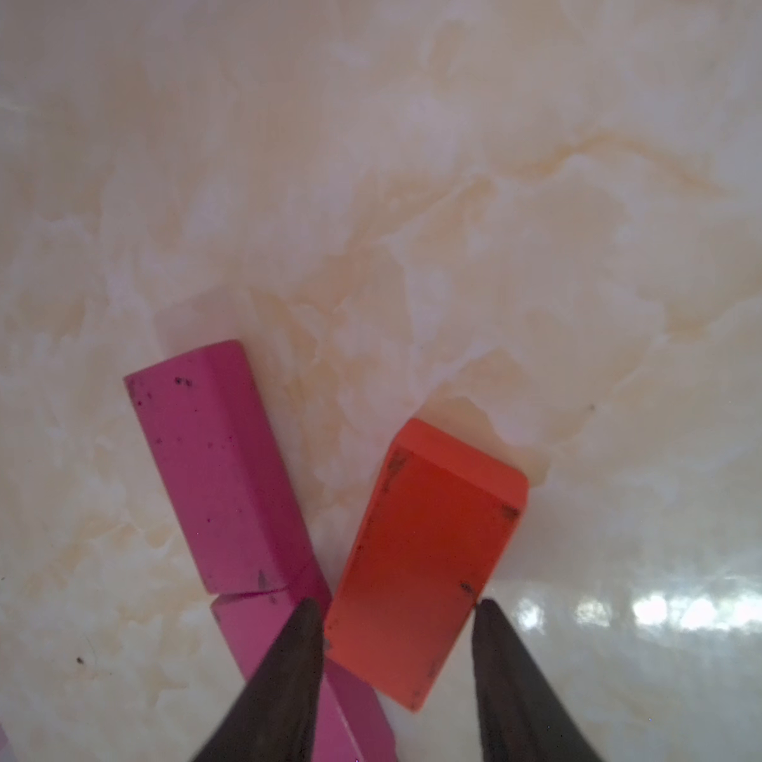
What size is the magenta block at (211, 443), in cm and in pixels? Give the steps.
Real size ~ 6.0 cm
Edges: (180, 354), (263, 590)
Apparent size = sqrt((263 - 180)**2 + (590 - 354)**2) = 250 px
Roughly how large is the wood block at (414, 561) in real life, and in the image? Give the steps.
Real size ~ 5.9 cm
Edges: (357, 675), (472, 448)
Apparent size = sqrt((472 - 357)**2 + (675 - 448)**2) = 254 px
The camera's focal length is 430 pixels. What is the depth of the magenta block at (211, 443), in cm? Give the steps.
Distance = focal length * real size / apparent size = 430 * 6.0 / 250 = 10.3 cm
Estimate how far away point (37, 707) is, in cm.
19.2
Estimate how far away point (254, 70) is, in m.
0.09
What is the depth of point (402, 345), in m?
0.10
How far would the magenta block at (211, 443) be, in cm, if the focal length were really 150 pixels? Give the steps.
Distance = focal length * real size / apparent size = 150 * 6.0 / 250 = 3.6 cm
